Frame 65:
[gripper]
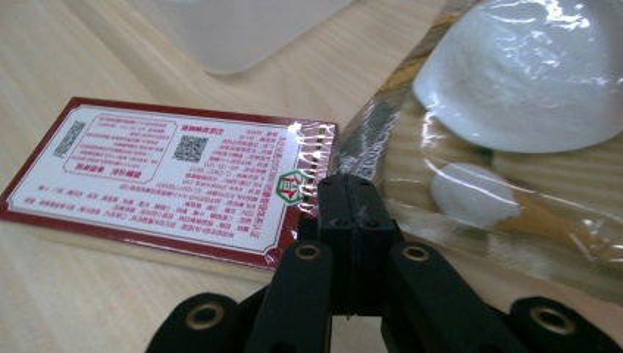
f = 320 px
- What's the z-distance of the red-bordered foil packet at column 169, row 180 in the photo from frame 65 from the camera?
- 113mm
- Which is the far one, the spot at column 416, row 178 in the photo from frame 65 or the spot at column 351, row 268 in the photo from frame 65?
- the spot at column 416, row 178 in the photo from frame 65
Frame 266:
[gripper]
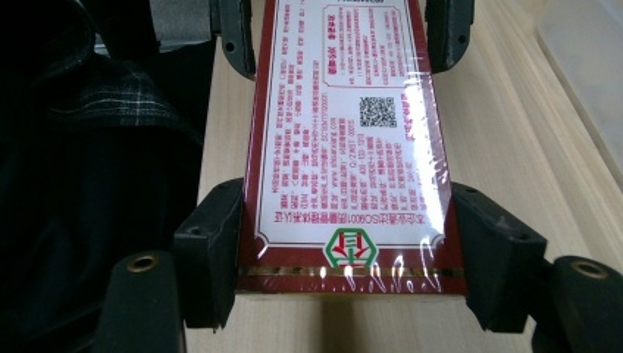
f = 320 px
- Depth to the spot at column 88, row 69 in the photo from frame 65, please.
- 180mm
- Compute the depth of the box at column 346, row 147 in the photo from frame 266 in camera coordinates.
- 82mm
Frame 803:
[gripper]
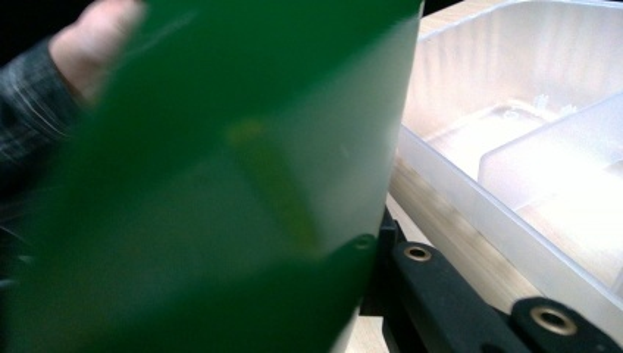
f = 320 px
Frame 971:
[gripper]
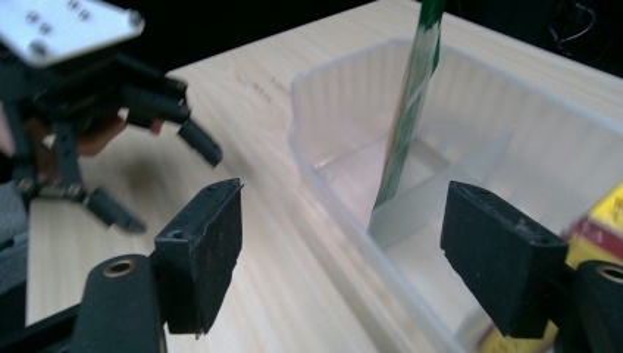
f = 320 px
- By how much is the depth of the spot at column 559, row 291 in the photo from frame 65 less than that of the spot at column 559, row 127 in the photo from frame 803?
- 63mm
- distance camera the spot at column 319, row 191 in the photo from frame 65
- 104mm
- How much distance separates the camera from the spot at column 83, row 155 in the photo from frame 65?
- 123mm
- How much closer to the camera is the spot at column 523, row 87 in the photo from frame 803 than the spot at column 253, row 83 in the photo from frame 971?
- 126mm
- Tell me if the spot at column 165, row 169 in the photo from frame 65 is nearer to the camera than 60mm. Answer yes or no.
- no
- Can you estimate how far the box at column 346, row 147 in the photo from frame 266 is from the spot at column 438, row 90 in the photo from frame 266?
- 151mm
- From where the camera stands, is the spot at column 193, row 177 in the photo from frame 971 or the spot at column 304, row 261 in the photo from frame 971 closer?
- the spot at column 304, row 261 in the photo from frame 971
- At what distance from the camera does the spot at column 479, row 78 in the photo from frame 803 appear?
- 283mm
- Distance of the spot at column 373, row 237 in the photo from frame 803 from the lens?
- 79mm
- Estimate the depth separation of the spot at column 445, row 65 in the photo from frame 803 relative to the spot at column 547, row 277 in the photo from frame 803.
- 108mm
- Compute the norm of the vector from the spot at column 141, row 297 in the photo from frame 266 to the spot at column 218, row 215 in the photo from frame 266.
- 21mm
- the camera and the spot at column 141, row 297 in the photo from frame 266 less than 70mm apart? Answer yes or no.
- yes
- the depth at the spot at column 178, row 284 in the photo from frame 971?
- 66mm
